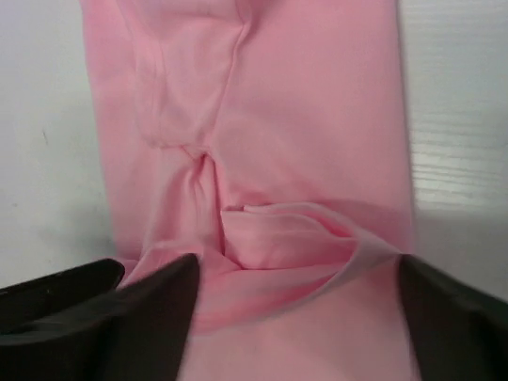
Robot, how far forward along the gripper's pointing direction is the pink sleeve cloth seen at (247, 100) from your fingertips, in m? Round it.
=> Approximately 0.11 m.
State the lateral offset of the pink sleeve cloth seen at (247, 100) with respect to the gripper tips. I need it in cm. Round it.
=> 3 cm to the left to line up with the pink sleeve cloth seen at (247, 100).
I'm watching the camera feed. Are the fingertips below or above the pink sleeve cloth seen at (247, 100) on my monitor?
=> The fingertips appear below the pink sleeve cloth seen at (247, 100) in the picture.
